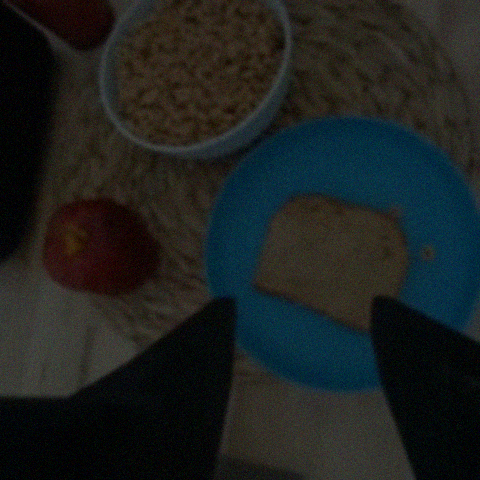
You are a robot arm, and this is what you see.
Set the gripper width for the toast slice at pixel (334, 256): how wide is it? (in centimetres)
around 10.7 cm
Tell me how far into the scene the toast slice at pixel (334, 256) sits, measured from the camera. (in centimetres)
around 32.5 cm
